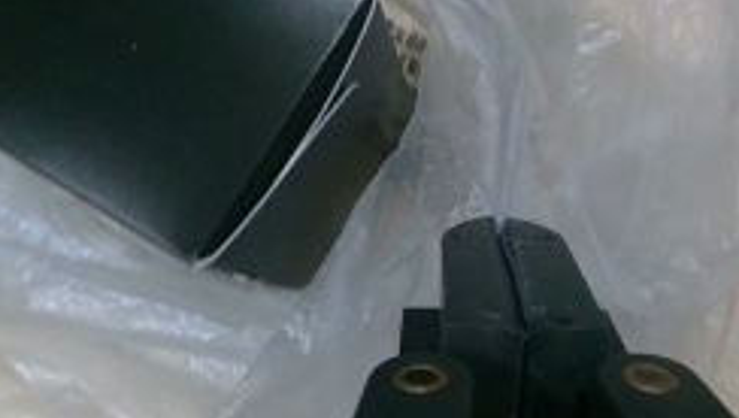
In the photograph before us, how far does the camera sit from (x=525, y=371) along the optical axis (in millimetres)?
77

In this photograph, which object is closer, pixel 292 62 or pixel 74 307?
pixel 292 62

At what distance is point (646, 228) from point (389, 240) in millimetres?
50

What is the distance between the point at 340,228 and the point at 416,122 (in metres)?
0.027

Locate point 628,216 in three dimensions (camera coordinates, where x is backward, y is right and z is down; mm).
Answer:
(-122, 50, 1)

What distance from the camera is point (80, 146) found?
0.357 ft

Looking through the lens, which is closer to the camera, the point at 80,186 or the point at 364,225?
the point at 80,186

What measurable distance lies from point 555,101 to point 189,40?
0.231 feet

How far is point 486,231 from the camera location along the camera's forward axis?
10.6 cm

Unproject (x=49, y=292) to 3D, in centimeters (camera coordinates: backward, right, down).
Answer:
(-14.4, -6.6, 1.8)

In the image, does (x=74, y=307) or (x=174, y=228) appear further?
(x=74, y=307)

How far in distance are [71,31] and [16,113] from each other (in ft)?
0.052

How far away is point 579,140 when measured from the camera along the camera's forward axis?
12.8 centimetres

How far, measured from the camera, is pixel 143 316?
0.136m

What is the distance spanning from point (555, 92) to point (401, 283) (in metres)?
0.050

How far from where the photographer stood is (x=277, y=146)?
0.336 ft

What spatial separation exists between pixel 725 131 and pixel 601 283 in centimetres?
3.8

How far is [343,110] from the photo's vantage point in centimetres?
11.2

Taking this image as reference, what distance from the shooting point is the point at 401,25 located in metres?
0.147

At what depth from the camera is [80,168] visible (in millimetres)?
108

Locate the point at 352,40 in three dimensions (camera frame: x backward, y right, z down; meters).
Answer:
(-0.103, -0.002, -0.026)
